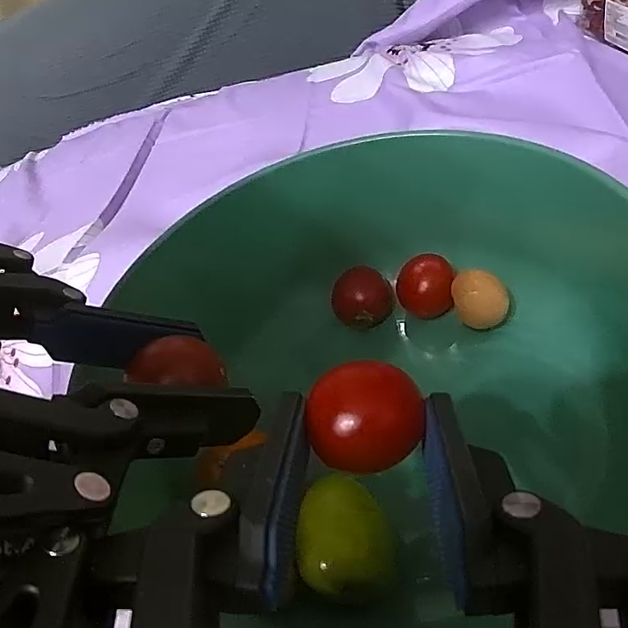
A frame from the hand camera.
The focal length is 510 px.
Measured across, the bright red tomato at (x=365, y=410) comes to 1 in.
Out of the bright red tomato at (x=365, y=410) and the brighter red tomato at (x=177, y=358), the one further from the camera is the brighter red tomato.
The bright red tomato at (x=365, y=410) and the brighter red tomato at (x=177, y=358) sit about 2 in from each other.
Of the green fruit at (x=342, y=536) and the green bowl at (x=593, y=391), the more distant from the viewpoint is the green bowl.
